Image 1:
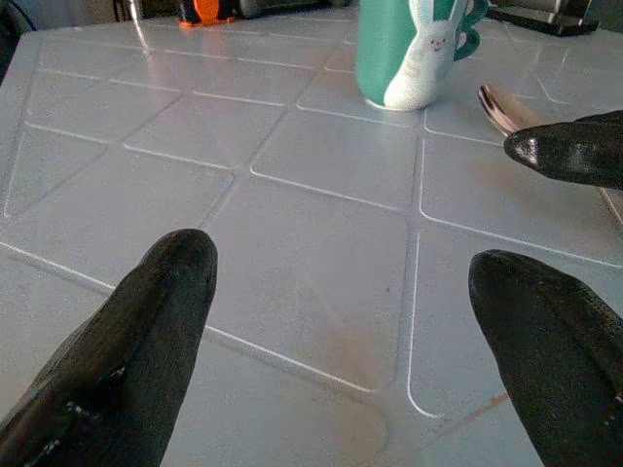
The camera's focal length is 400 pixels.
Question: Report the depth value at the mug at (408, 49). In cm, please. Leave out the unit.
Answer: 27.6

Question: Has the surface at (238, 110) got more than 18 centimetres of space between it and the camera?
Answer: yes

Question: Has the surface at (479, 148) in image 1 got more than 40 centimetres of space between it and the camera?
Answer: no

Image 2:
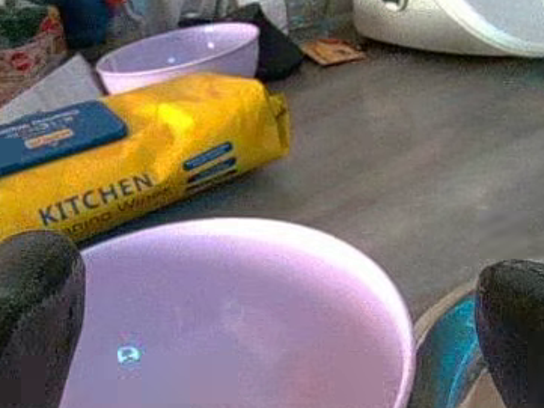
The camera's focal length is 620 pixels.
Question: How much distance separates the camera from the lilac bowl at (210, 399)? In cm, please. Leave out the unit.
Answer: 19.7

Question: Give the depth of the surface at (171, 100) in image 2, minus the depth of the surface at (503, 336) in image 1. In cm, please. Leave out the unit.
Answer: 28.9

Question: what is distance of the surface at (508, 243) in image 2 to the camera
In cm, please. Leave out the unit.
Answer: 29.0

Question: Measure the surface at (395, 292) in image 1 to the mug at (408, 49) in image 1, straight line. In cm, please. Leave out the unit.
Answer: 19.0

